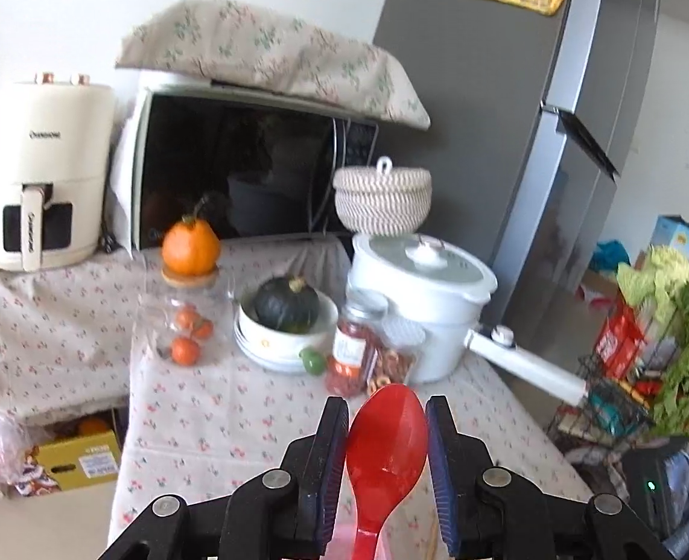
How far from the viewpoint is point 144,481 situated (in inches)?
12.12

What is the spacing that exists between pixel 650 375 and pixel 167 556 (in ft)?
2.16

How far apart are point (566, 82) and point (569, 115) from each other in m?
0.07

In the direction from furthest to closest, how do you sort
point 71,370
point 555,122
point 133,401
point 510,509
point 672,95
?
point 672,95
point 555,122
point 71,370
point 133,401
point 510,509

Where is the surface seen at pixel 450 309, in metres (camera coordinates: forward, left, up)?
(0.497, -0.147, -0.040)

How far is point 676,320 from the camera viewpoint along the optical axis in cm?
38.4

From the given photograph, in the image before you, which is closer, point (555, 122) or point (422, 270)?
point (422, 270)

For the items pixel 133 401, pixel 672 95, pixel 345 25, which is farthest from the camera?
pixel 672 95

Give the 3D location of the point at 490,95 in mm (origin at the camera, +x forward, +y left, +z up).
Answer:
(700, -306, 416)

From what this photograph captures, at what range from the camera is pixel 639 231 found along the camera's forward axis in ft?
7.22

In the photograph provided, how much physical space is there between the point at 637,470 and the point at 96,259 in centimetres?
73.2

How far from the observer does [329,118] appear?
0.63 m

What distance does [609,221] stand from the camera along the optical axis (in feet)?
7.89

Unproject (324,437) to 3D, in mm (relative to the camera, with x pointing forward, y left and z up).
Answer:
(94, 6, -42)

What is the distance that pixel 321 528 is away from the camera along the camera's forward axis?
0.06 m

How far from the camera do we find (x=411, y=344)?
0.46 m

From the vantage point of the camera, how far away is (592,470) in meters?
0.52

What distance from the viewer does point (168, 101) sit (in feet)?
1.46

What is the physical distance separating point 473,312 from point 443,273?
74 millimetres

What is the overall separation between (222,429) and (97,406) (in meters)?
0.35

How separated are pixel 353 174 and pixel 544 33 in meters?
0.53

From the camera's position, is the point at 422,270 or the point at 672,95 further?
the point at 672,95

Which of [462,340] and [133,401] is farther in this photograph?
[462,340]
